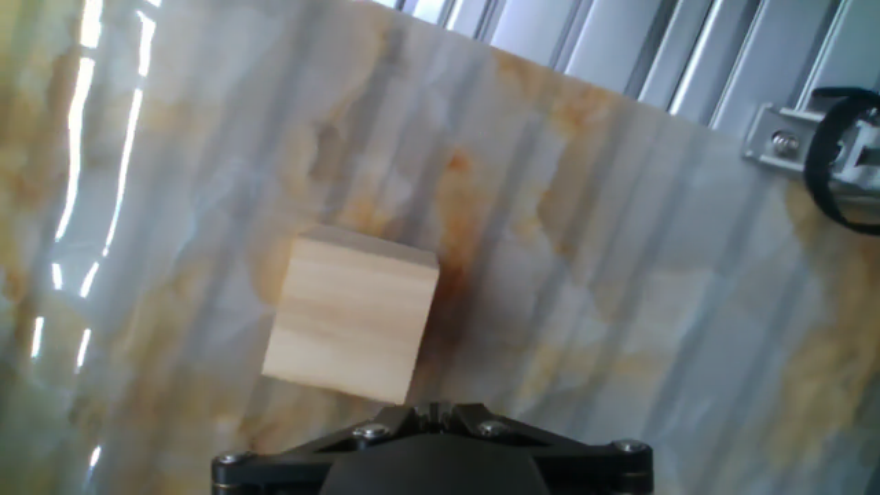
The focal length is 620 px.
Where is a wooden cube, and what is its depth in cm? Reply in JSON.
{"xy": [359, 279], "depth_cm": 25.1}
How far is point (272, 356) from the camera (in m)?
0.251
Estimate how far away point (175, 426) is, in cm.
31.2
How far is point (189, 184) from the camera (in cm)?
29.8
